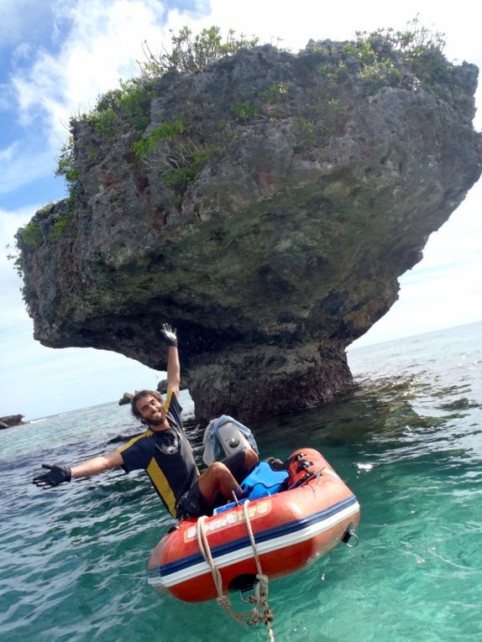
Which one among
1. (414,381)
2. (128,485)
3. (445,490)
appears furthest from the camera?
(414,381)

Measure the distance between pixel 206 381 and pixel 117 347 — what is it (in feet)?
11.2

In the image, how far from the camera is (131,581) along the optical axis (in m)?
5.39

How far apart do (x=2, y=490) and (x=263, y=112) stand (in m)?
12.2

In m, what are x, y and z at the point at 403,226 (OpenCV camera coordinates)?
(4.66, -2.72, 13.23)

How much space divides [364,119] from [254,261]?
4.05 m

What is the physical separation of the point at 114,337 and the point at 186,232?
21.3ft

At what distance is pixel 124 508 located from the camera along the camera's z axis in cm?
836

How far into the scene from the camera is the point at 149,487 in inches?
372

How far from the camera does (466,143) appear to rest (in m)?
11.8

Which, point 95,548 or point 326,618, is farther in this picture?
point 95,548

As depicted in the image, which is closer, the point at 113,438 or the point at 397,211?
the point at 397,211

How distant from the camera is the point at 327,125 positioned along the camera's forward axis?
999 centimetres

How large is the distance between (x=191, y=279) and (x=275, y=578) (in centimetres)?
841

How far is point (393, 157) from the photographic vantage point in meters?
10.1

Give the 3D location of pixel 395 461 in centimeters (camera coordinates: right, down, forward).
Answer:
(252, 228, 750)

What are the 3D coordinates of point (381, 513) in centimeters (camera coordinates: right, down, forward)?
(173, 237, 568)

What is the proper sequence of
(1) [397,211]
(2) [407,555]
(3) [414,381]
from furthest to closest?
1. (3) [414,381]
2. (1) [397,211]
3. (2) [407,555]

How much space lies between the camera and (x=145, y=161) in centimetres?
1016

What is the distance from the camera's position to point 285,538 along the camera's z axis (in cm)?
400

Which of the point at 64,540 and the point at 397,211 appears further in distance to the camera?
the point at 397,211

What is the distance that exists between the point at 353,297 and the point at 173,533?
11678mm

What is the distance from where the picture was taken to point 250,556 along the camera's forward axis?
3.97 metres
